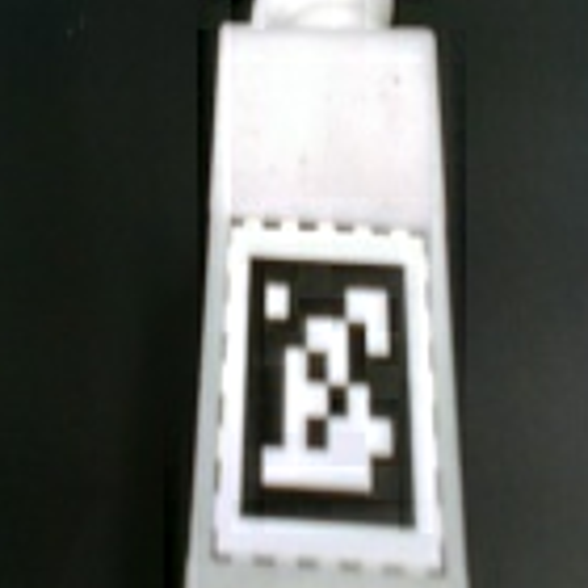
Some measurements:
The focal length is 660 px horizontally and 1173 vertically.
Q: Need depth of pixel column 304, row 413 from the camera. Give it in m. Answer in JSON.
A: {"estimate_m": 0.076}
Q: Estimate the camera's range to pixel column 39, row 422. Give it in m. Answer in JSON.
A: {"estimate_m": 0.109}
Q: From the camera, how far is pixel column 216, row 338? Give it in m. Answer in JSON.
A: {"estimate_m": 0.079}
Q: What's the camera depth reading for pixel column 485, row 329? Give it in m. Answer in JSON.
A: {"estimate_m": 0.115}
Q: Distance of pixel column 371, row 216 from camera < 0.1 m? Answer in JSON.
A: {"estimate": true}
